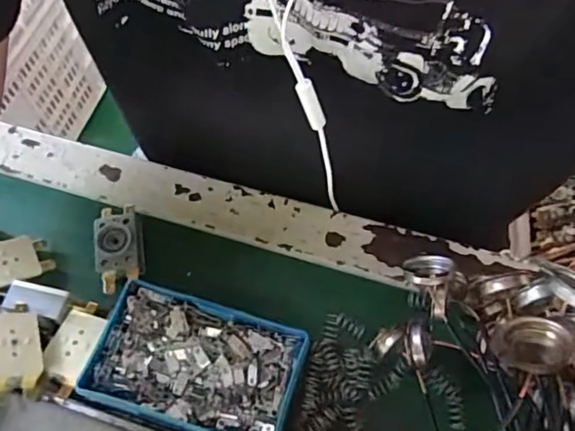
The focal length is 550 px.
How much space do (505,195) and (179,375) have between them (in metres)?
0.277

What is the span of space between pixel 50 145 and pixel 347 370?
267mm

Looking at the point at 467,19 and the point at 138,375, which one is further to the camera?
the point at 138,375

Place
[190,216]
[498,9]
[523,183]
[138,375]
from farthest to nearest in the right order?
[523,183] > [190,216] > [138,375] > [498,9]

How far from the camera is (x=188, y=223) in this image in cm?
37.5

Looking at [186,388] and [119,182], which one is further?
[119,182]

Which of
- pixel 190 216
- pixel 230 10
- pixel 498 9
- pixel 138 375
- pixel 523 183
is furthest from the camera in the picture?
pixel 523 183

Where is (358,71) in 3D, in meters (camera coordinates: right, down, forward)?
(0.037, -0.075, 0.285)

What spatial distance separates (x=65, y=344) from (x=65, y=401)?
0.032 metres

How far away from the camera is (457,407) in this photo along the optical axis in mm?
319

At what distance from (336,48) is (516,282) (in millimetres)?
146

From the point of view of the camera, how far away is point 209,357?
329 mm

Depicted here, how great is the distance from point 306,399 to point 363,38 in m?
0.199

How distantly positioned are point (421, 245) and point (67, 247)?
23.5cm

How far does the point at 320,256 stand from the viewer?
36.1 cm

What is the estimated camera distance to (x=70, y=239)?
375 millimetres

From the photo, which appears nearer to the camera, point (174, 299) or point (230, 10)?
point (230, 10)

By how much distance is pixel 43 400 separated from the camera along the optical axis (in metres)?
0.306

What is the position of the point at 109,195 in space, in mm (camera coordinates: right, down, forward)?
(-124, -14, 386)

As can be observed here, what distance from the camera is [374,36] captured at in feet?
0.817

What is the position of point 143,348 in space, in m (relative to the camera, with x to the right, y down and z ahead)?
(-0.084, 0.078, 0.326)

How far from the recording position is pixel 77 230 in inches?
14.86

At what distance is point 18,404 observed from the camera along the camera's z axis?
299 millimetres
